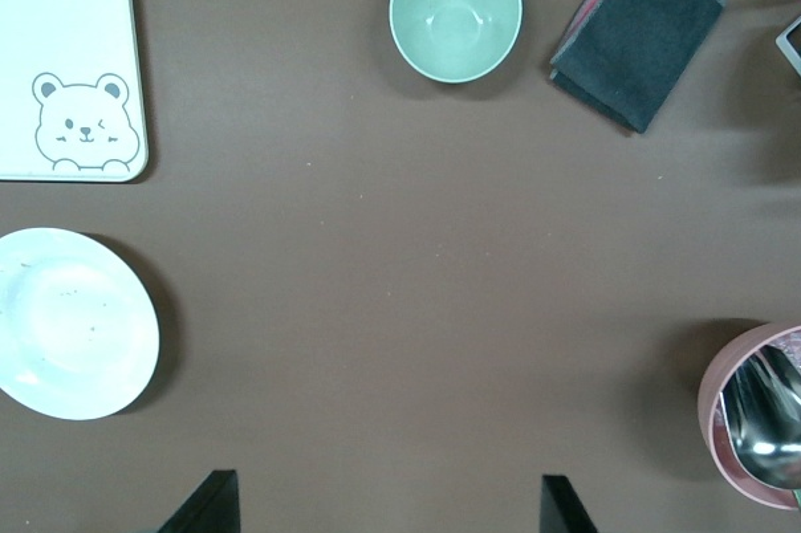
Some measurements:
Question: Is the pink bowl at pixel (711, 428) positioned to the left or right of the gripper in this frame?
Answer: That's right.

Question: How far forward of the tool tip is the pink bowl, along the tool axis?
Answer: Approximately 0.319 m.

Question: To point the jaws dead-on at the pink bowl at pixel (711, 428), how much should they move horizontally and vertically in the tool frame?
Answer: It's 0.290 m to the right and 0.104 m down.

